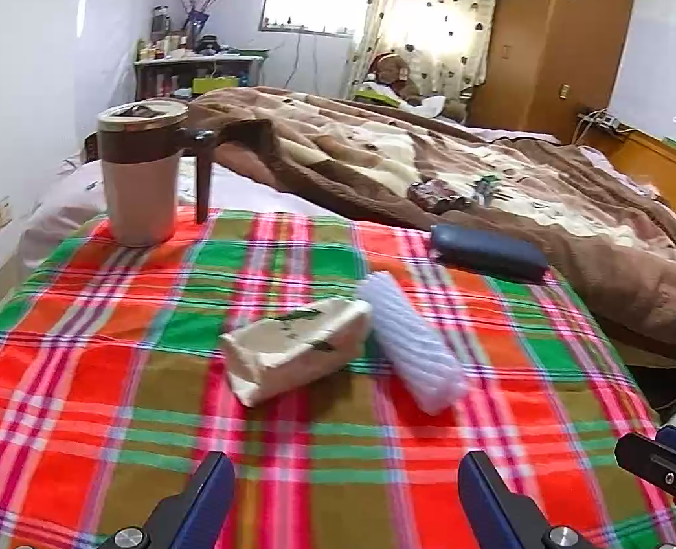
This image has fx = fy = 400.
how far away is the brown blanket at (548, 210) from the camera in this shot
Measure in millimetres. 933
Give the pixel coordinates of a brown-and-cream mug. (138, 179)
Say which is nearer to the lens: the beige tissue pack or the spot at pixel (241, 478). spot at pixel (241, 478)
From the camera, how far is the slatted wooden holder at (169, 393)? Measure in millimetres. Not in this picture.
Range to the plaid table at (95, 417)? Measure in millimetres. 187
